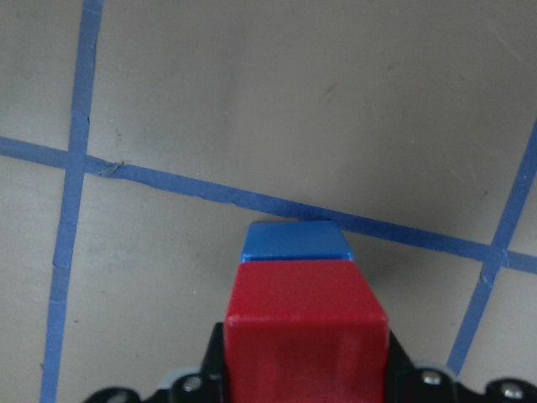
(1) Looking down the gripper's axis, how far ahead of the tips is the blue block located at [295, 242]?
Solution: 2.4 centimeters
(2) The red block located at [305, 322] closer than 2 centimeters to the fingertips?
Solution: nope
(3) Say the move that gets the fingers lined up with the blue block located at [295, 242].
Solution: 0.0 centimeters left, then 3.7 centimeters up
